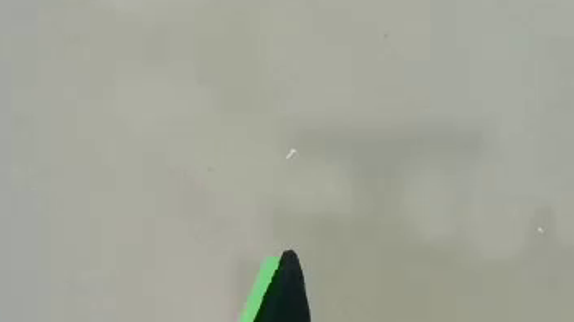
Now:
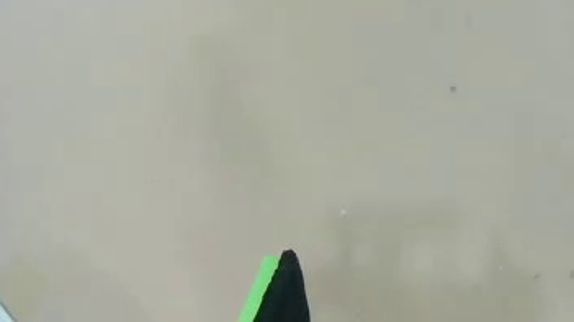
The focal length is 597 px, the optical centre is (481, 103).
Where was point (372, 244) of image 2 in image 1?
[340, 202]
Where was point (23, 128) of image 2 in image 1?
out of view
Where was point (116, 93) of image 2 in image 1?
out of view
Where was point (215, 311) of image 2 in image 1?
[117, 310]
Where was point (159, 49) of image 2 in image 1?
out of view
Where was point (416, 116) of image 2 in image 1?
[403, 2]
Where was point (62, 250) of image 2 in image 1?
out of view
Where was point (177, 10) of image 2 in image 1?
out of view
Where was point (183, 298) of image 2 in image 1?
[75, 292]
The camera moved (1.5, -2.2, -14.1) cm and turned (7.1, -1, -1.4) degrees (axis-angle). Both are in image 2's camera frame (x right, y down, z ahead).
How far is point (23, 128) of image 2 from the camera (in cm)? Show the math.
Same point in image 1: out of view, so can't triangulate
Depth by eye ≈ 35.3 cm
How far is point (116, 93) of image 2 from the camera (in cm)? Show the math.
Same point in image 1: out of view, so can't triangulate
Depth by eye ≈ 37.3 cm
